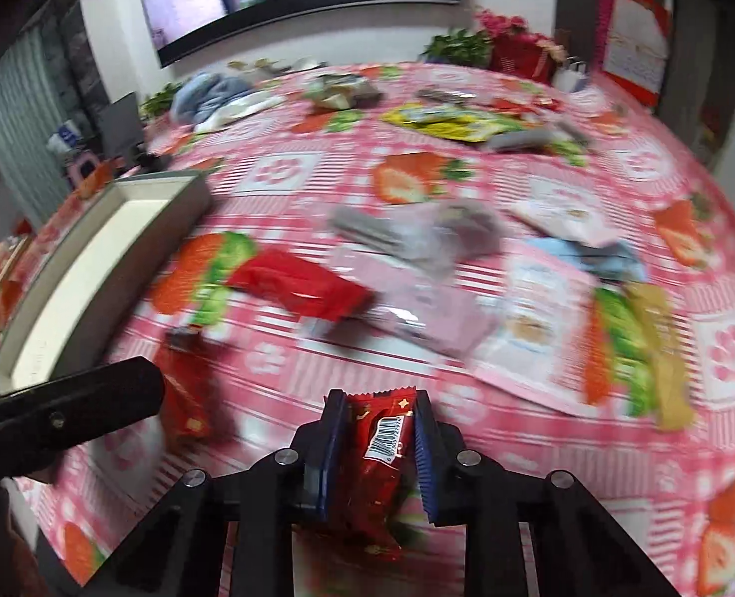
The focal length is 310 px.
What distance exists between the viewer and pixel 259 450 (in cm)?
12.0

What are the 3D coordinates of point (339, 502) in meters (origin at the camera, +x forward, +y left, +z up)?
(0.086, 0.010, -0.068)

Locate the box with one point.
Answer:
[101,257]

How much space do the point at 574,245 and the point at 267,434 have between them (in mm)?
196

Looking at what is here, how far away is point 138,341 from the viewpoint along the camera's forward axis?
6.51 inches

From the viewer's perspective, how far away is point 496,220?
162 millimetres

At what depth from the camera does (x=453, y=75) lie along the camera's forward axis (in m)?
0.426

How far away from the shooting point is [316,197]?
0.224 metres

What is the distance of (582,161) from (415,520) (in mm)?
340

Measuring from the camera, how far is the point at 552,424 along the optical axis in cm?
11.2

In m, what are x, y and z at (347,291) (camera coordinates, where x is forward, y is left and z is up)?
(0.140, 0.009, 0.003)

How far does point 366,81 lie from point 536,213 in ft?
0.949

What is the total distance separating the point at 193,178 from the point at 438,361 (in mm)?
229

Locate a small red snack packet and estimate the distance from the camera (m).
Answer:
(380, 448), 0.098 m

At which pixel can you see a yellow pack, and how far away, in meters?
[445,121], 0.282 meters

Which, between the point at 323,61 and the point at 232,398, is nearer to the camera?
the point at 232,398

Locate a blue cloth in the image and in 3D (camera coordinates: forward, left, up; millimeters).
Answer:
[210, 95], at (389, 266, 348)

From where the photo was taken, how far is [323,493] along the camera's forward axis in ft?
0.219

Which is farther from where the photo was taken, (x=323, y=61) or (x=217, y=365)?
(x=323, y=61)

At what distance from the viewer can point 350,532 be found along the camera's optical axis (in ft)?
0.279

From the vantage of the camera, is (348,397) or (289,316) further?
(289,316)
